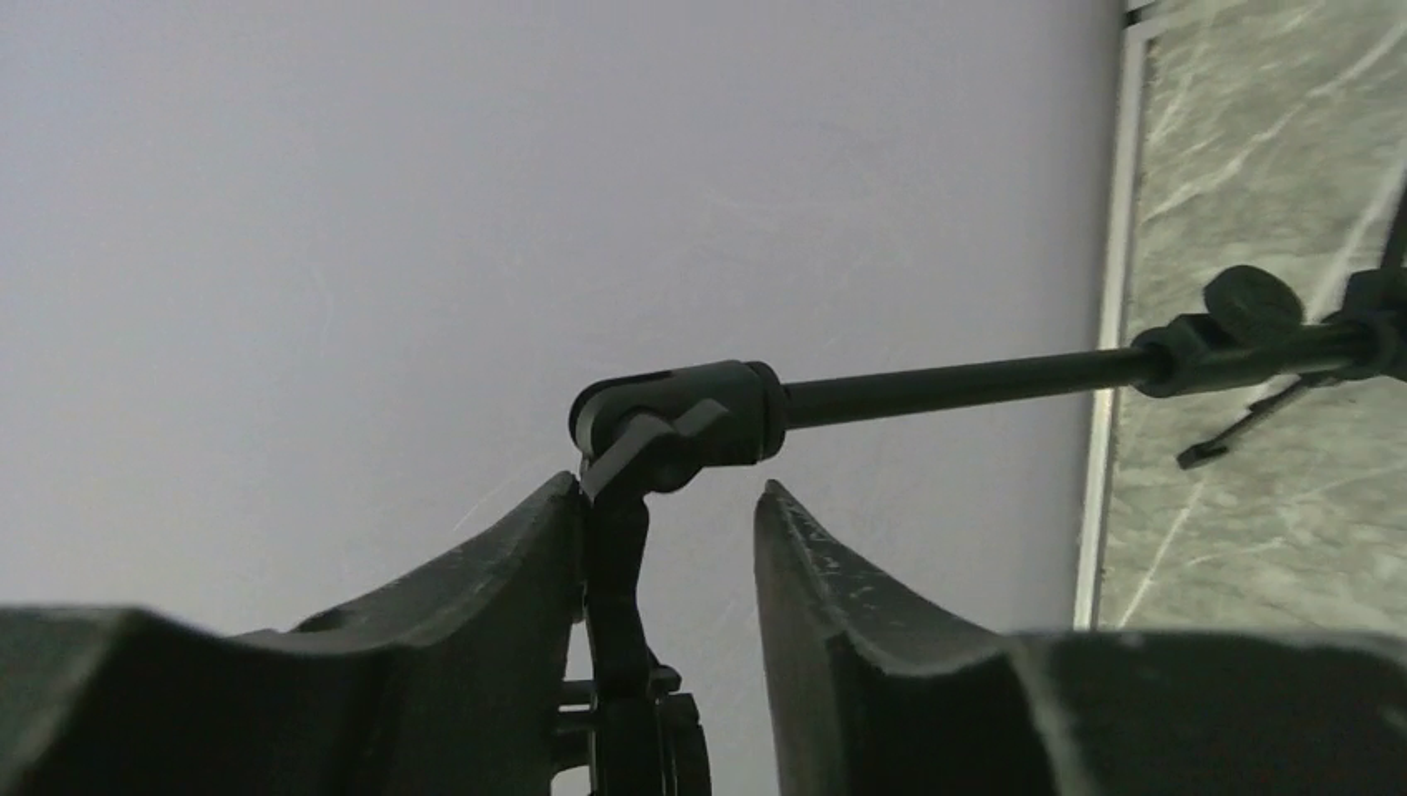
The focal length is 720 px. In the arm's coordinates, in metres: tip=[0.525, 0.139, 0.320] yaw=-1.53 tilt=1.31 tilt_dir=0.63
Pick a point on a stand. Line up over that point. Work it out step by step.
Stand: at (963, 378)
Where the gripper would land: (1377, 470)
Offset right in the image ≈ 0.015 m, ignoring height (the point only appears left of the landing spot because of the viewpoint)
Offset up in the image ≈ 0.024 m
Image right, in the arm's axes = (cos(yaw), sin(yaw)) = (cos(-1.53), sin(-1.53)) = (0.041, -0.999)
Image up, in the arm's axes = (-sin(yaw), cos(yaw)) = (0.999, 0.041)
Move = offset right × image right + offset up × image up = 0.015 × (0.041, -0.999) + 0.024 × (0.999, 0.041) = (0.025, -0.014) m
Goal = tip + move = (0.525, 0.139) + (0.025, -0.014) = (0.550, 0.125) m
Length of the move = √(0.025² + (-0.014)²) = 0.029 m
Already lined up (within 0.02 m)? 0.029 ≥ 0.02, so no
